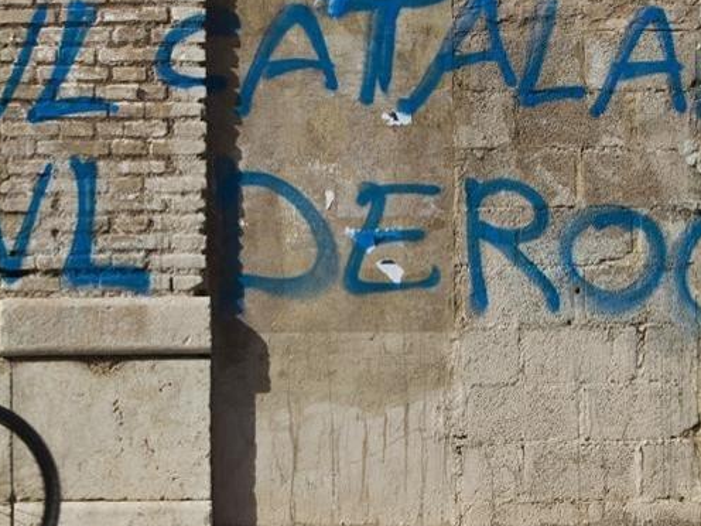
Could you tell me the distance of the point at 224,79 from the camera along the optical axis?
1001 cm

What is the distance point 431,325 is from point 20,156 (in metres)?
1.96

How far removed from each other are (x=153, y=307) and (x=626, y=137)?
2.27m

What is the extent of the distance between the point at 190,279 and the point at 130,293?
0.27 meters

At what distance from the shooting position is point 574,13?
10137 millimetres

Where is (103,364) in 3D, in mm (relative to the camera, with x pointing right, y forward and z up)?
(-1067, 9720, -437)

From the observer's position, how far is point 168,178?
9811 millimetres

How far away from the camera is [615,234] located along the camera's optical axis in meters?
10.1

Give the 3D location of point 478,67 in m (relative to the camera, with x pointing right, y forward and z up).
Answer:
(0.57, 10.09, 0.88)

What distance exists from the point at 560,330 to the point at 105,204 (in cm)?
210

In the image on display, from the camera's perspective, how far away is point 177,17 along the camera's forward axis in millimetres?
9833

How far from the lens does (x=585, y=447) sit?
10.1 meters

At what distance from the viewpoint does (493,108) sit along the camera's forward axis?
1009 centimetres

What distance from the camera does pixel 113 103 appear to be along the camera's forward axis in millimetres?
9803

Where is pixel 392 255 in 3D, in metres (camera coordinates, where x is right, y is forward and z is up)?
(0.19, 10.05, 0.03)

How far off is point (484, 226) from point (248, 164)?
1.09m

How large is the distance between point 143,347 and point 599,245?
210 centimetres

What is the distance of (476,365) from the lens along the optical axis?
32.9 feet
